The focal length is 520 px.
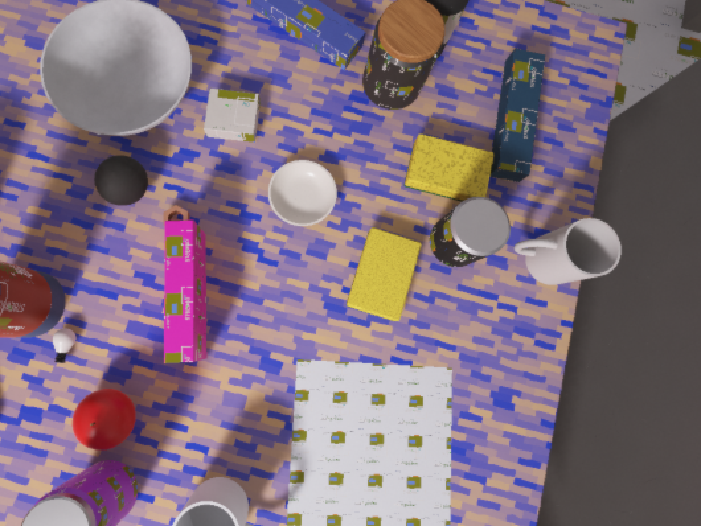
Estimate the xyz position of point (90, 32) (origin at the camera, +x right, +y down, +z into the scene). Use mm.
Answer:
(-363, -323, 698)

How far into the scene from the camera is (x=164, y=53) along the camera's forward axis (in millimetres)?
722

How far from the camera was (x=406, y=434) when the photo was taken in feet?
2.29

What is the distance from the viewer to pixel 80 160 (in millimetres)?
703

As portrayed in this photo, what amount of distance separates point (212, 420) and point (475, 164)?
0.49 m

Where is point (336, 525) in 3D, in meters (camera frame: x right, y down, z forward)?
(-0.019, 0.334, 0.674)

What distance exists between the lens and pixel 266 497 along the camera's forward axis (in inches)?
26.35

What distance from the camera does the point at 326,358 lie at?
0.70m

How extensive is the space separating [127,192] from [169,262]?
12.2 cm

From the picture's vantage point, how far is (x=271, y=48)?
756mm

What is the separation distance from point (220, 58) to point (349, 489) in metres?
0.63

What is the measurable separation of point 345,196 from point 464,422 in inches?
13.66

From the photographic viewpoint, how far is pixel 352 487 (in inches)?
26.85

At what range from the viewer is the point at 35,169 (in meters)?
0.69

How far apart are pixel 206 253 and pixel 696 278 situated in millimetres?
686

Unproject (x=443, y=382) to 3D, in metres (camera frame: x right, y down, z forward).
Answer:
(0.125, 0.161, 0.713)

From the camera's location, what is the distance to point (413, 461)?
695mm
